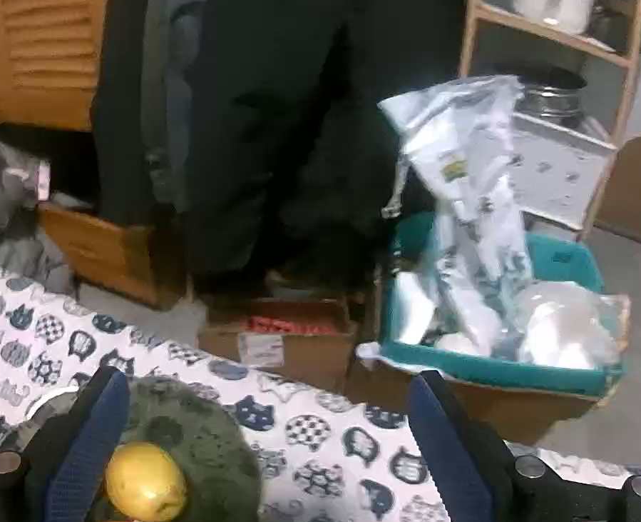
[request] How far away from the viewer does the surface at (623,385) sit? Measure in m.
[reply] About 0.918 meters
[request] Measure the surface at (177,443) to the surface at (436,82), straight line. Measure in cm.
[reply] About 55.5 centimeters
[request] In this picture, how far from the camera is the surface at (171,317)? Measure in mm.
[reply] About 940 millimeters
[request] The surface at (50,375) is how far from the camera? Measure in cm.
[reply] About 39.0 centimeters
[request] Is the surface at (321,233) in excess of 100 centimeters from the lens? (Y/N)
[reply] N
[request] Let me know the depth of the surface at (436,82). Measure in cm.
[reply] About 57.7 centimeters
